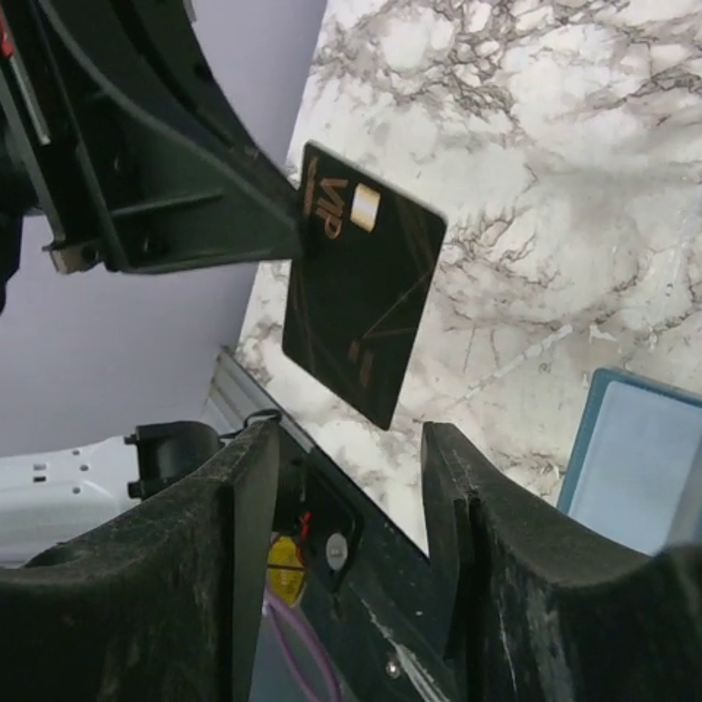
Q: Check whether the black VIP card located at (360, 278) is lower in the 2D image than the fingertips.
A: No.
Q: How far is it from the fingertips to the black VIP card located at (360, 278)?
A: 6.2 cm.
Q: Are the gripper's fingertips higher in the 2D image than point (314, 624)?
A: Yes.
